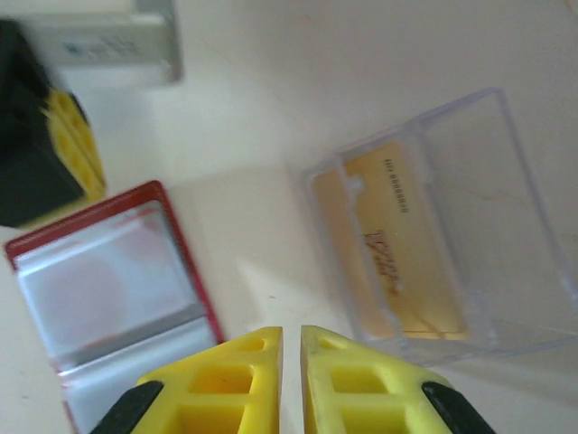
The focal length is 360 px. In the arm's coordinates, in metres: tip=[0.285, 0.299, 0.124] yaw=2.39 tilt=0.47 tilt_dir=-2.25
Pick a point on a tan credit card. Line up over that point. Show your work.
Tan credit card: at (390, 210)
Going straight down, the gripper lands at: (298, 277)
Offset right in the image ≈ 0.043 m
Offset up in the image ≈ 0.037 m
Image right, in the arm's axes = (cos(yaw), sin(yaw)) = (cos(2.39), sin(2.39)) = (-0.731, 0.683)
Image up, in the arm's axes = (-sin(yaw), cos(yaw)) = (-0.683, -0.731)
Move = offset right × image right + offset up × image up = 0.043 × (-0.731, 0.683) + 0.037 × (-0.683, -0.731) = (-0.057, 0.002) m
Goal = tip + move = (0.285, 0.299) + (-0.057, 0.002) = (0.228, 0.301) m
Distance to move = √((-0.057)² + 0.002²) = 0.057 m
Already lined up (within 0.02 m)? 0.057 ≥ 0.02, so no
